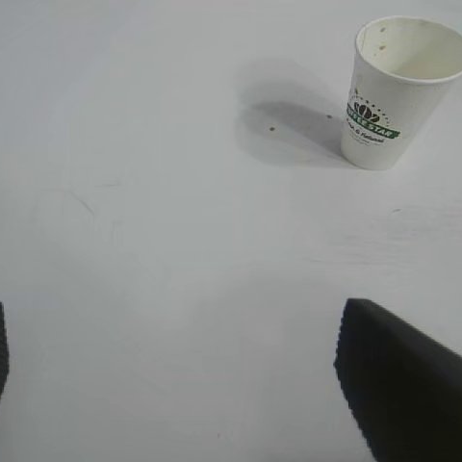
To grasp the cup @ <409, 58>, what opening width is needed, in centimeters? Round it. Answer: 7 centimeters
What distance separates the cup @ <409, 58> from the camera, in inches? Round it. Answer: 17 inches
